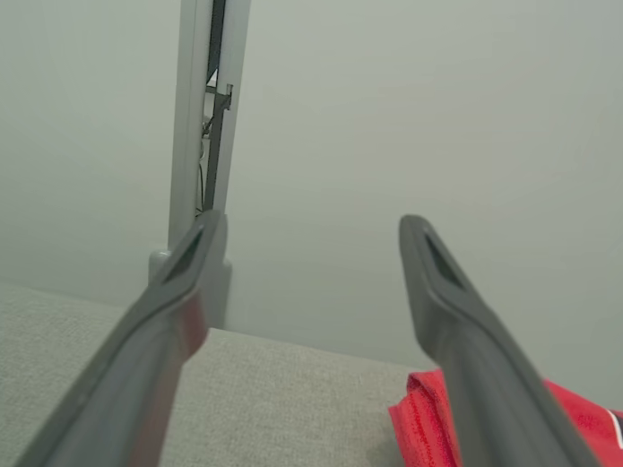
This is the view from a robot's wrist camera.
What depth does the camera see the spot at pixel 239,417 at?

0.276 m

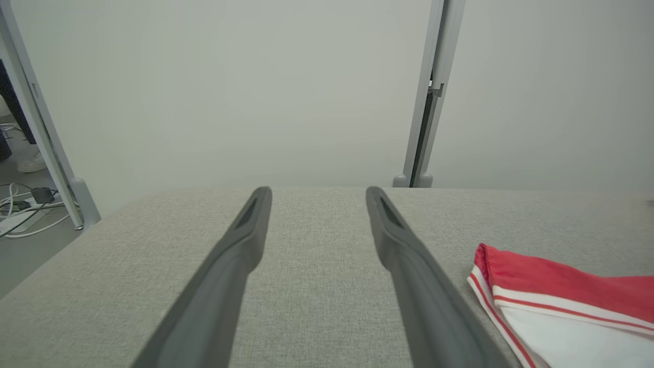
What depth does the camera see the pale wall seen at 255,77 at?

0.649 m

